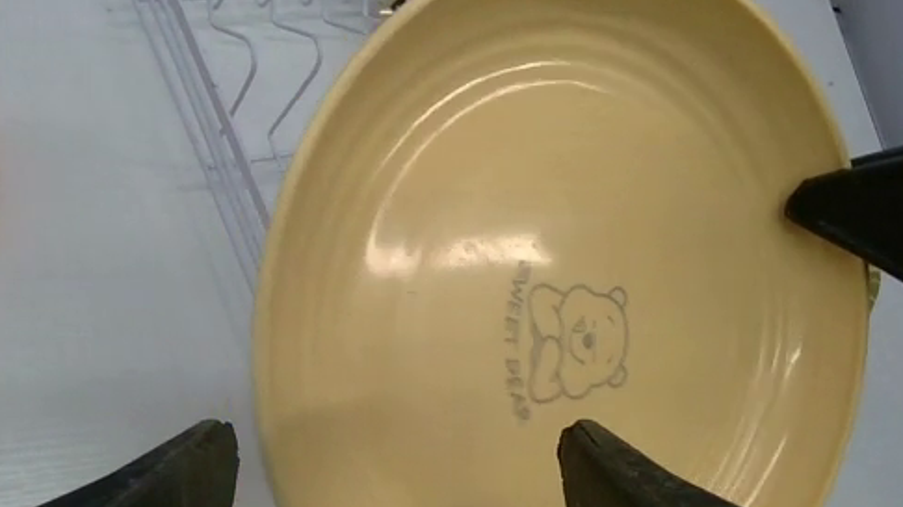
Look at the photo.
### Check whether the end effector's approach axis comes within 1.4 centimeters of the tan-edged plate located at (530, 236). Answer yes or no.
No.

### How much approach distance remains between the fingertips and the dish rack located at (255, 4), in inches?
~15 inches.

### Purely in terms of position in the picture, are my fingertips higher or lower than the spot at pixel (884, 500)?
Higher.

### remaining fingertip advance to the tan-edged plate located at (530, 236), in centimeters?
~6 centimeters.

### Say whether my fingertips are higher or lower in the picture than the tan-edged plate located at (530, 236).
Lower.

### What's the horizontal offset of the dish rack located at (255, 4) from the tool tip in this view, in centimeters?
10 centimeters to the left.

